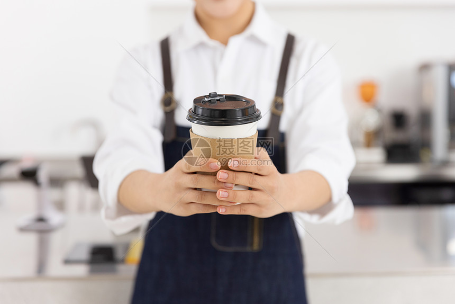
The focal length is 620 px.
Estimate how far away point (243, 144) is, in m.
0.770
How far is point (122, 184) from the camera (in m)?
1.043
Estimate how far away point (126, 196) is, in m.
1.041
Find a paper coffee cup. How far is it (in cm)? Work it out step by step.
Pixel: (224, 127)
Opposite edges: (206, 95), (246, 188)
Span in the image = √((246 - 206)² + (188 - 95)²) = 101 px
Real span ≈ 12.5 cm
Depth = focal length · real span / span in the image = 620 · 12.5 / 101 = 76.7 cm
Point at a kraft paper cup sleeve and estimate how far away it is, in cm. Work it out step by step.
Pixel: (221, 148)
Opposite edges: (192, 149), (255, 147)
Span in the image = √((255 - 192)² + (149 - 147)²) = 63 px
Real span ≈ 7.8 cm
Depth = focal length · real span / span in the image = 620 · 7.8 / 63 = 76.8 cm
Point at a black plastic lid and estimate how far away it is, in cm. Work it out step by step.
Pixel: (223, 110)
Opposite edges: (188, 110), (260, 111)
Span in the image = √((260 - 188)² + (111 - 110)²) = 72 px
Real span ≈ 8.9 cm
Depth = focal length · real span / span in the image = 620 · 8.9 / 72 = 76.6 cm
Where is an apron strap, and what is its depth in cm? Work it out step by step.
Pixel: (280, 91)
Opposite edges: (274, 143), (290, 34)
Span in the image = √((290 - 274)² + (143 - 34)²) = 110 px
Real span ≈ 19.2 cm
Depth = focal length · real span / span in the image = 620 · 19.2 / 110 = 108.2 cm
